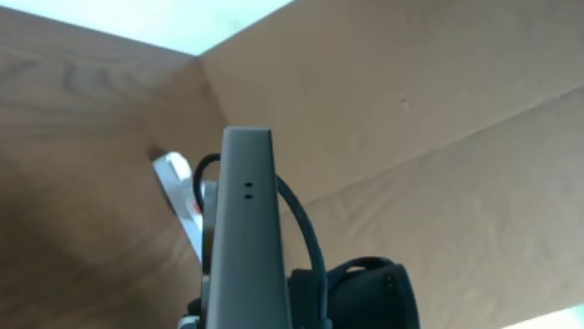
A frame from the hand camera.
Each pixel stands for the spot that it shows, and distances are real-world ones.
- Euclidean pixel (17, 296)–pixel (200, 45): 30.7 in
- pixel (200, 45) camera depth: 41.5 in
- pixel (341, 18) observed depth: 40.8 in
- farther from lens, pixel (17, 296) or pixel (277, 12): pixel (277, 12)
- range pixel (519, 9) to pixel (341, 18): 13.3 in
